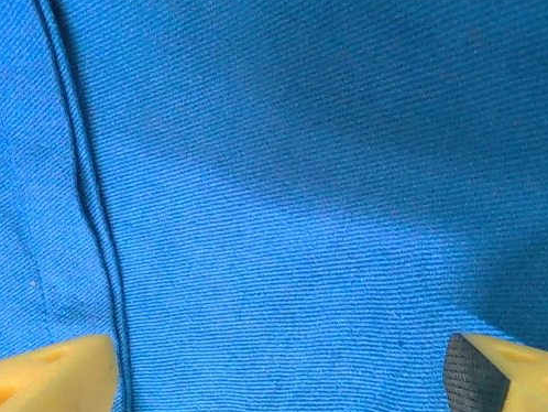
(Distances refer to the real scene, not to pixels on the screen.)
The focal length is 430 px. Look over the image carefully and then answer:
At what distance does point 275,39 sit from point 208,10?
0.78 inches

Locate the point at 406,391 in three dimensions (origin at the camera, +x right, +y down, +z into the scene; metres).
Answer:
(0.038, 0.054, 0.126)

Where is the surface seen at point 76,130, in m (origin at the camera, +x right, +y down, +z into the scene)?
(-0.061, -0.023, 0.134)

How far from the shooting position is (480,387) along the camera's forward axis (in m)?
0.080

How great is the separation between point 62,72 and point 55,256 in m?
0.063

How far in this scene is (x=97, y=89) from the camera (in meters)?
0.129

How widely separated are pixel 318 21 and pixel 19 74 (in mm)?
94

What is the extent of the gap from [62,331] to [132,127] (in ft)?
0.266

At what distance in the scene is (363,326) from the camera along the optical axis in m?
0.125

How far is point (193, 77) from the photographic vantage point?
0.121 m

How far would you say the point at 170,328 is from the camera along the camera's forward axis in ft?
0.480

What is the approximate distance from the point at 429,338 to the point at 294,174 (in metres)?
0.059

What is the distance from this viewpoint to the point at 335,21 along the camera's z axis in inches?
4.25

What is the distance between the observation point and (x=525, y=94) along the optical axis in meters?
0.100

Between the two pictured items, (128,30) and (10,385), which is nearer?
(10,385)

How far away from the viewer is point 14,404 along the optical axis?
2.57 inches

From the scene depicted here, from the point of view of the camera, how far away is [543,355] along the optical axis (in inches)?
3.08

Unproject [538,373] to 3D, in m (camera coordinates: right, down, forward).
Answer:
(0.044, 0.028, 0.072)

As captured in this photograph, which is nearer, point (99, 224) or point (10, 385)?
point (10, 385)

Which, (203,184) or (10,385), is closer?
(10,385)
